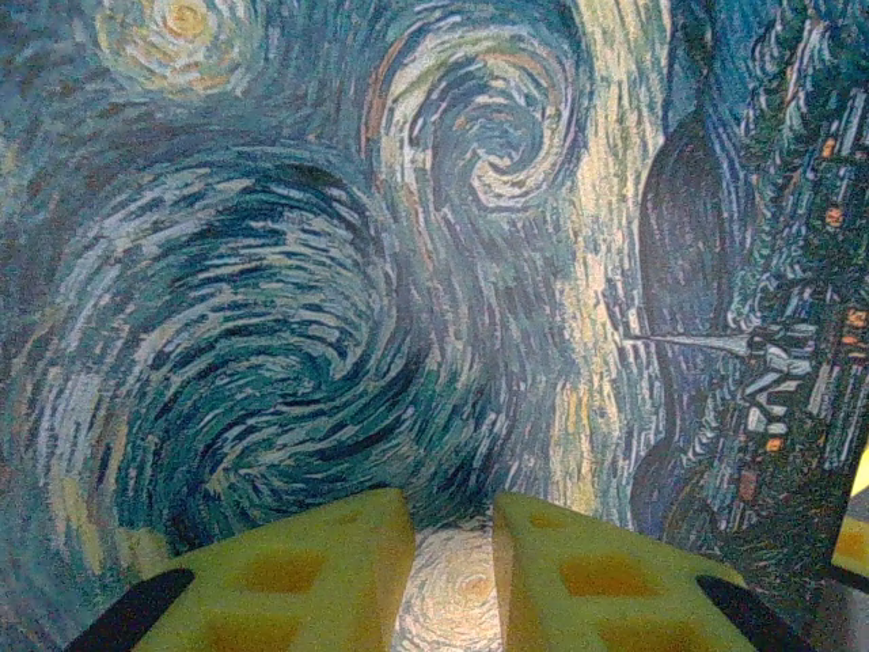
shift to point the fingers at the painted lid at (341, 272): 0.015m left and 0.045m up
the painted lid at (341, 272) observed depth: 0.076m
